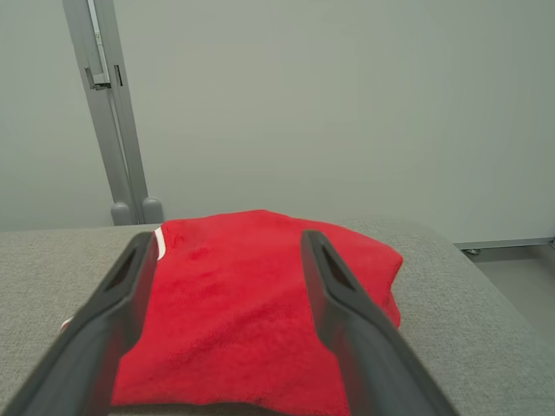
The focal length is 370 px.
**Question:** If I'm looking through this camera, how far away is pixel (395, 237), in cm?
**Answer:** 41.1 centimetres.

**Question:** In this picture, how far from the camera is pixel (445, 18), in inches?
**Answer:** 22.3 inches.

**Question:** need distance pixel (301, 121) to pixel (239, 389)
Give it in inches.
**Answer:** 19.6 inches.

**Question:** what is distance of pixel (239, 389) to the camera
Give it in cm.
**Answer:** 20.0 centimetres.

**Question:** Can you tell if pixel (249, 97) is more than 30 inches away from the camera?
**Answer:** No.

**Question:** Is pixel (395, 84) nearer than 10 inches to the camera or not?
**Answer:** No.

